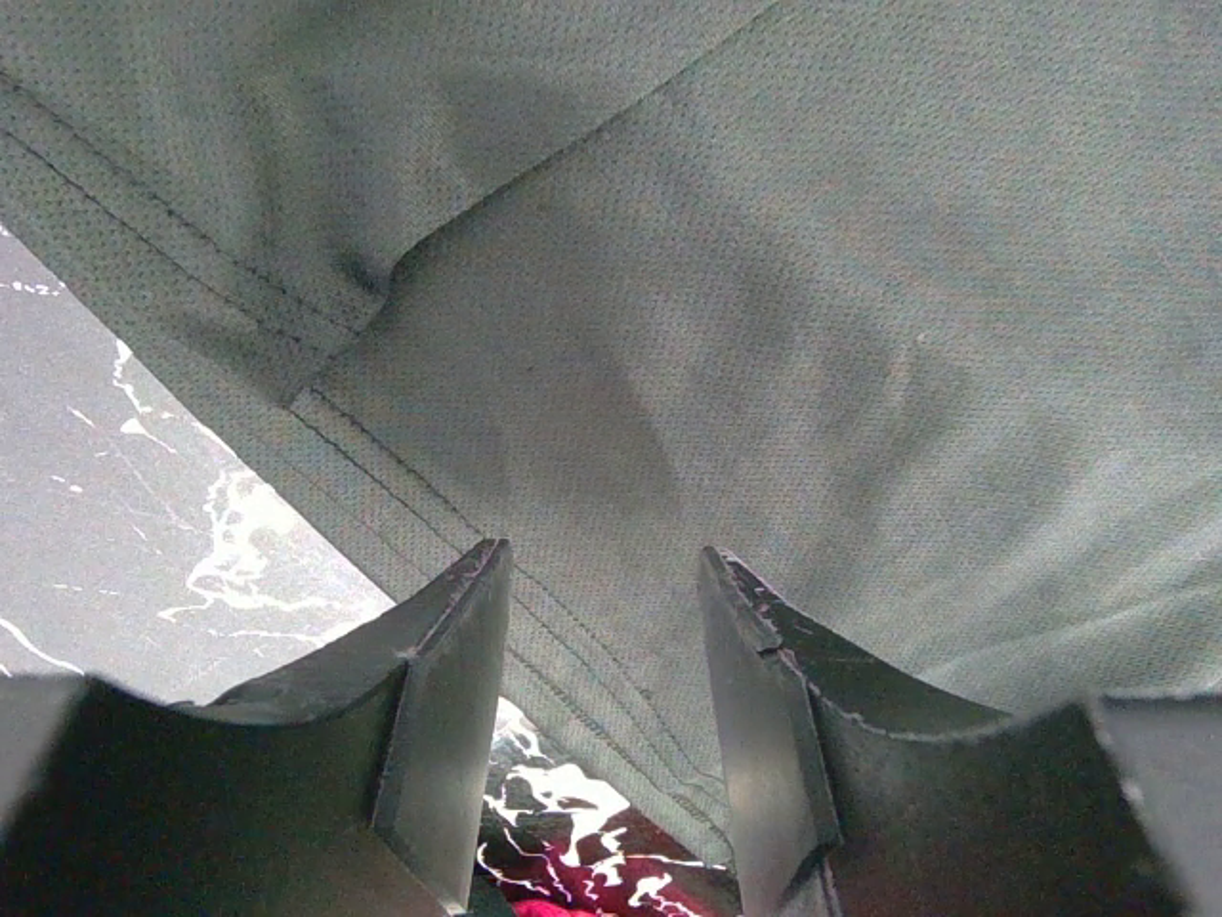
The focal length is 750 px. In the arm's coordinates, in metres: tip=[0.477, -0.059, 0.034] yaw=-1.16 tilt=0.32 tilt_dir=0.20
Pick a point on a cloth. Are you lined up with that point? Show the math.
Cloth: at (829, 291)
Going straight down, the gripper lands at: (599, 507)
Gap right in the image ≈ 0.043 m
Gap up in the image ≈ 0.050 m
Image right, in the arm's axes = (cos(yaw), sin(yaw)) = (cos(-1.16), sin(-1.16)) = (0.399, -0.917)
Image up, in the arm's axes = (-sin(yaw), cos(yaw)) = (0.917, 0.399)
Move = gap right × image right + gap up × image up = 0.043 × (0.399, -0.917) + 0.050 × (0.917, 0.399) = (0.063, -0.019) m
New position = tip + move = (0.477, -0.059) + (0.063, -0.019) = (0.540, -0.078) m
Length of the move = √(0.063² + (-0.019)²) = 0.066 m
Lined up (within 0.02 m)? 0.066 ≥ 0.02, so no
